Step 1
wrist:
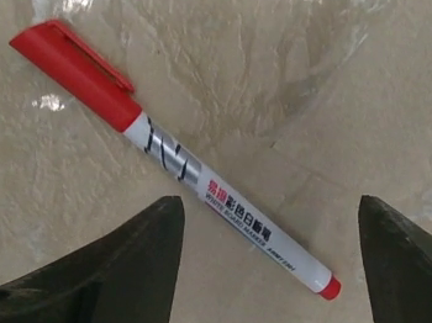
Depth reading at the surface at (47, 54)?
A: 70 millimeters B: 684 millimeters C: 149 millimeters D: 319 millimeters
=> C
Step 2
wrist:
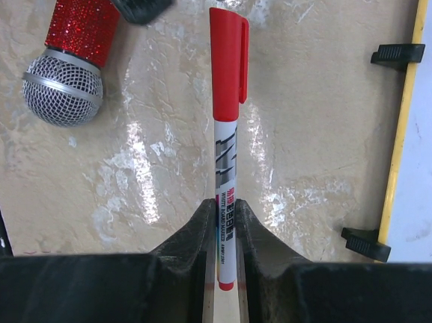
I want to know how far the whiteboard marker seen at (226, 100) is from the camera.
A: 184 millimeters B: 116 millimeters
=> B
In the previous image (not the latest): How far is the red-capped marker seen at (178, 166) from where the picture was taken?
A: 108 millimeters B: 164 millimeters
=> B
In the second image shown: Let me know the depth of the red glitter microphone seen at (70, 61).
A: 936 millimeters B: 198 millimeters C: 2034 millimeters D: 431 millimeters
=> B
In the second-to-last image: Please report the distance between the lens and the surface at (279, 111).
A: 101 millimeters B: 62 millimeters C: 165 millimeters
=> C
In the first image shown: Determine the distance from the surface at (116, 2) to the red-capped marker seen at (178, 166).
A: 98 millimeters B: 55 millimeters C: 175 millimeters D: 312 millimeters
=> B
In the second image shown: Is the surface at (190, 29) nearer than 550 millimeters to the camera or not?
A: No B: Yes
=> B
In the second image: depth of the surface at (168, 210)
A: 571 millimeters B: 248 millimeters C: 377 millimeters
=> B
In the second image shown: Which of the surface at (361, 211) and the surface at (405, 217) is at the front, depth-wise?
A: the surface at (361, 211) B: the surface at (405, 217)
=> B
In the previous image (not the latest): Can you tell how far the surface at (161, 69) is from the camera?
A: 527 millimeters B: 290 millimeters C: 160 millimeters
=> C
